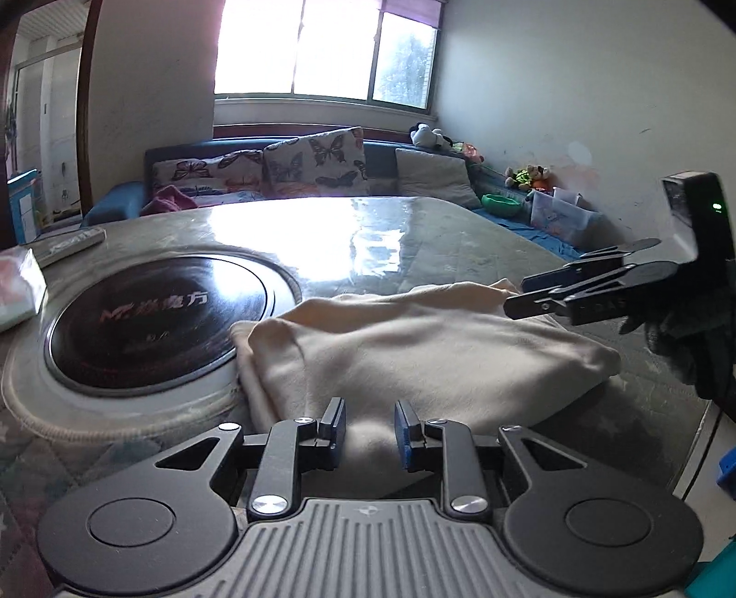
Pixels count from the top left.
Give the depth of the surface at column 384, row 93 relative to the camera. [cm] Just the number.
257.2
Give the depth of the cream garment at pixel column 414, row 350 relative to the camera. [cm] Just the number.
22.0
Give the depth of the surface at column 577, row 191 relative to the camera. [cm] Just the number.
183.1
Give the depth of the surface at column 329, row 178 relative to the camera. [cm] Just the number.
180.6
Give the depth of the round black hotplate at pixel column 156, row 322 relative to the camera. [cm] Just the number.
25.5
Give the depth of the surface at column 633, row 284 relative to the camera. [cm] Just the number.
16.4
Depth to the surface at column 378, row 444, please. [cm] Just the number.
14.0
